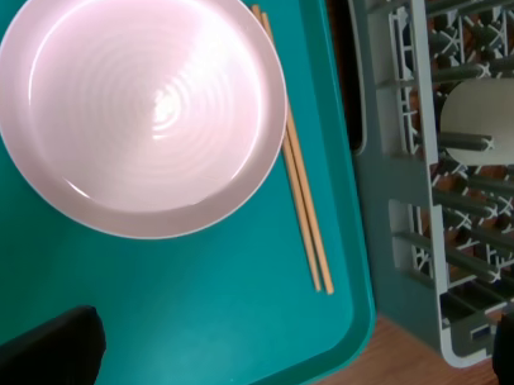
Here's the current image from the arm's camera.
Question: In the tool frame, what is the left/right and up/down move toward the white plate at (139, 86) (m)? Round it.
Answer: left 0.11, up 0.01

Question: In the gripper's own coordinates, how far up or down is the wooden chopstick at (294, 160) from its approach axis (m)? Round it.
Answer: down 0.06

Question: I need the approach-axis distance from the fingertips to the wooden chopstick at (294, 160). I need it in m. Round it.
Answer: 0.24

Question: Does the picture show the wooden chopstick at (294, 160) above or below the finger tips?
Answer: above

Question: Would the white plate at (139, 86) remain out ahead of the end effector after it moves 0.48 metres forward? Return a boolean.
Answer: false

